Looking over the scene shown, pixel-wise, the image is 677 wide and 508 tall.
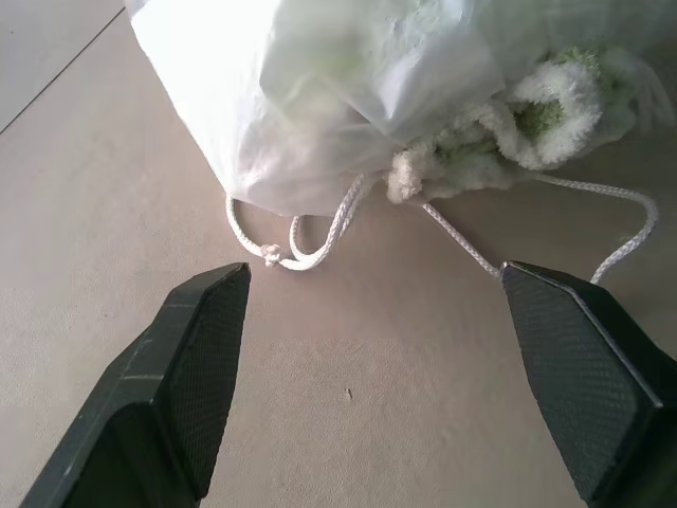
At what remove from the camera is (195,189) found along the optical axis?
17.0cm

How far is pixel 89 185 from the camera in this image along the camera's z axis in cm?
17.6

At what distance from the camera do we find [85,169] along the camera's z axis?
18.0 cm

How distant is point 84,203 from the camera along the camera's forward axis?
17.2 cm

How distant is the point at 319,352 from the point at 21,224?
0.445 ft

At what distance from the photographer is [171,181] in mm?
173

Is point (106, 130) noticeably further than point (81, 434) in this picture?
Yes

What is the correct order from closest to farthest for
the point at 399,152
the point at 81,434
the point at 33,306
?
the point at 81,434, the point at 399,152, the point at 33,306

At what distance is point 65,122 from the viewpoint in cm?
19.3

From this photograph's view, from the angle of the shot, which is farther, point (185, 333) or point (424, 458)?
point (424, 458)

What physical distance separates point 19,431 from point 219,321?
11.5 centimetres

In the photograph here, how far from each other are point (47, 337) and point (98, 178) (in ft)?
0.226

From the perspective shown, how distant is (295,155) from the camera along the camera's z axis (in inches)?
4.23

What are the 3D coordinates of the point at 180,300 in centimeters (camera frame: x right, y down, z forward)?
(-2.8, 0.8, 7.4)

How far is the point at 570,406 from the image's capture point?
0.236 ft

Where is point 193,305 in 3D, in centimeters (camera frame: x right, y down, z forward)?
(-2.5, 0.9, 7.2)

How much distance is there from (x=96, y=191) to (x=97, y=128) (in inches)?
1.41

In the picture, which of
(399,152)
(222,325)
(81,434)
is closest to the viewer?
(81,434)

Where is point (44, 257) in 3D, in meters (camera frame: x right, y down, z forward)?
(-0.116, 0.001, 0.162)

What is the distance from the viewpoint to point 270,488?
126 millimetres

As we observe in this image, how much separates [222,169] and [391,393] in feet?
0.290

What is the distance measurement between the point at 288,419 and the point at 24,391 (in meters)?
0.094
